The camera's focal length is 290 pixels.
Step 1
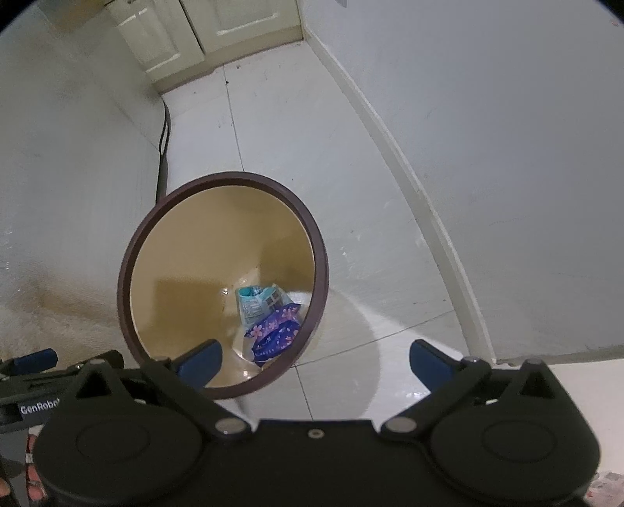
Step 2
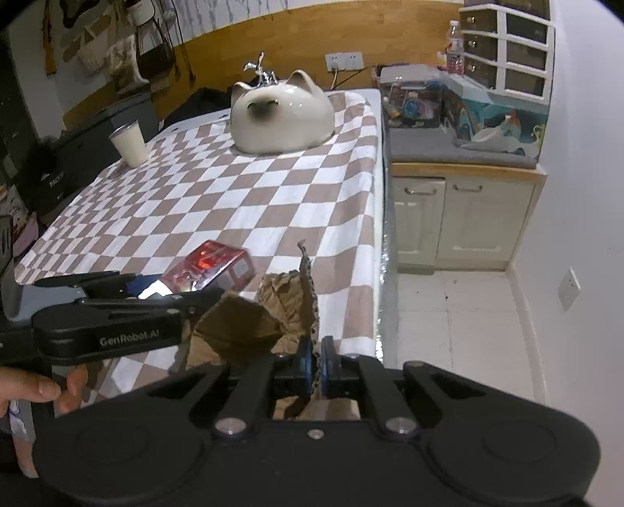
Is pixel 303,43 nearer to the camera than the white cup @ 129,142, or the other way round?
the white cup @ 129,142
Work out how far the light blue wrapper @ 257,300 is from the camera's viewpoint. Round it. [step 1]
approximately 47 centimeters
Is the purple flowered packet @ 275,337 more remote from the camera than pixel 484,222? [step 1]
yes
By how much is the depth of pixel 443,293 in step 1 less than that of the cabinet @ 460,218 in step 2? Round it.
44 centimeters
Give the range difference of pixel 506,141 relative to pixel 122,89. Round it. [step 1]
approximately -25 centimeters
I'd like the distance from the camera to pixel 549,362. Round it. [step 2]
approximately 68 centimeters
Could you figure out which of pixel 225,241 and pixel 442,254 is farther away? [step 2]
pixel 442,254
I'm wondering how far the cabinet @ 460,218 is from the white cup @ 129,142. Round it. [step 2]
approximately 104 centimeters
